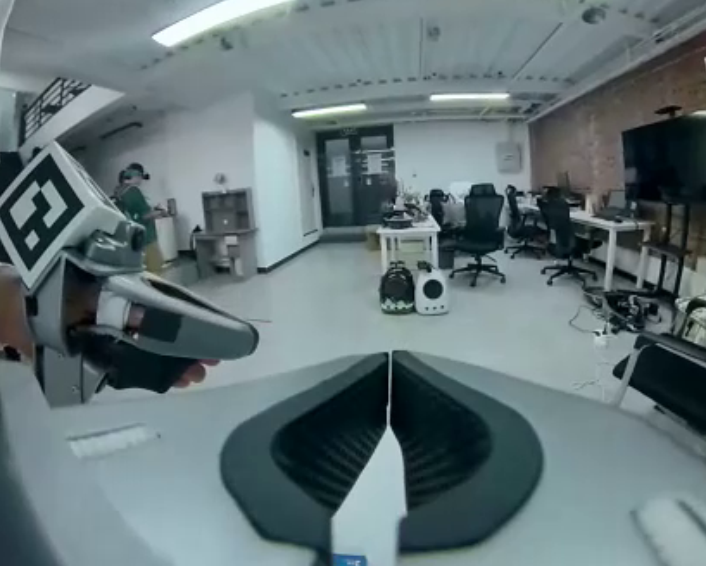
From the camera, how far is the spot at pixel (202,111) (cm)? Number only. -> 342.7
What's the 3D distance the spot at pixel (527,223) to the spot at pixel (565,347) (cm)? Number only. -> 303.4
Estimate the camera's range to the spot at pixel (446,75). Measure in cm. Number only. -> 296.1
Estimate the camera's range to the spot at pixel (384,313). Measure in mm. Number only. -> 2582
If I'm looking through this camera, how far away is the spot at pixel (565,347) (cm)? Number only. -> 156.3
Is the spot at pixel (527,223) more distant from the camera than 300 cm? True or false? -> true
